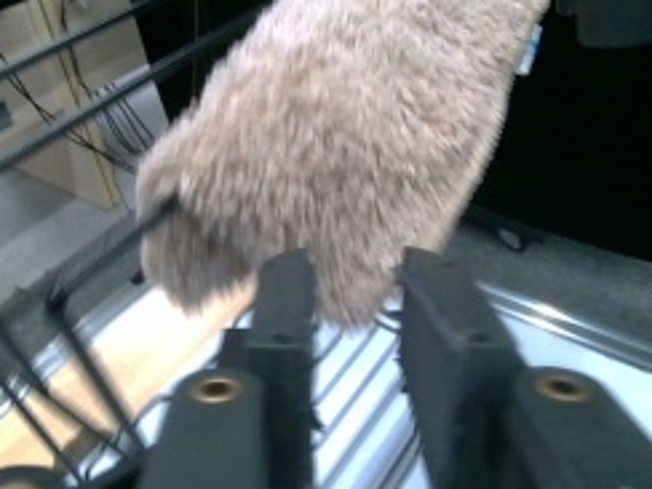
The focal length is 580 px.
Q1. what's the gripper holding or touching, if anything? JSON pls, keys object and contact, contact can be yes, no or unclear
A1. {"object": "fluffy beige fabric", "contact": "unclear"}

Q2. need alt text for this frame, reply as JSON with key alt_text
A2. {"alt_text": "Wrist camera view of a fluffy beige cloth in front of two dark gripper fingers, with a black wire rack beside it"}

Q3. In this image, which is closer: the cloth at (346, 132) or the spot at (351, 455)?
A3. The cloth at (346, 132)

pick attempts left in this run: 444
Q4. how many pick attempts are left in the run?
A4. There are 444 pick attempts left.

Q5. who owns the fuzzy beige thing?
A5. Can't tell who owns it from a photo.

